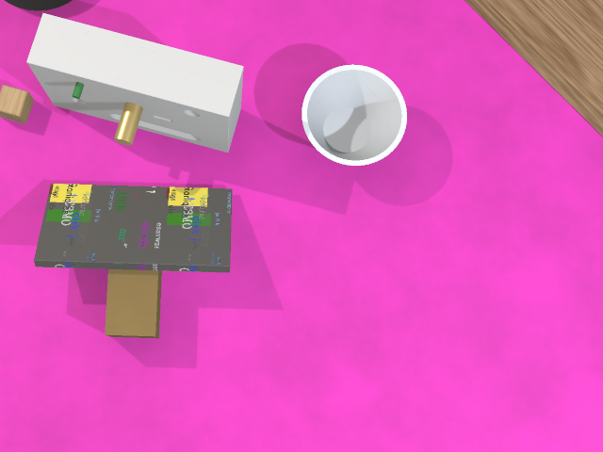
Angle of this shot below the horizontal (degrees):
79
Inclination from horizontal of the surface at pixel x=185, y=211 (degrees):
30
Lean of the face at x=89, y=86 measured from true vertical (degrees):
0
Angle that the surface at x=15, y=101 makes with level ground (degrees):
0
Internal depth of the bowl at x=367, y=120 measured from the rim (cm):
5
